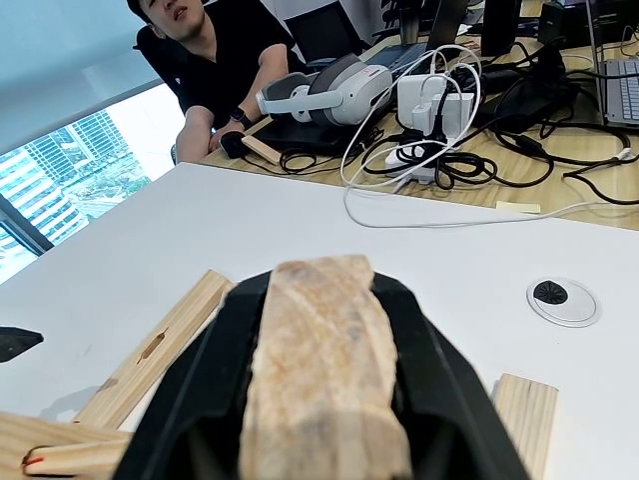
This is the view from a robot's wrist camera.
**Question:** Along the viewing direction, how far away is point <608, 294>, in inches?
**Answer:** 9.7 in

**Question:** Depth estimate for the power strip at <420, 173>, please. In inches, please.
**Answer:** 16.2 in

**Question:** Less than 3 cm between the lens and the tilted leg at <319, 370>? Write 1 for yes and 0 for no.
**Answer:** 0

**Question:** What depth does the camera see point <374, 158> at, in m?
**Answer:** 0.460 m

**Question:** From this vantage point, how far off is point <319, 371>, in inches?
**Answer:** 2.4 in

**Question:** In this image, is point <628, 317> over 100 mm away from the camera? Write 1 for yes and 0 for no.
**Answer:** 1

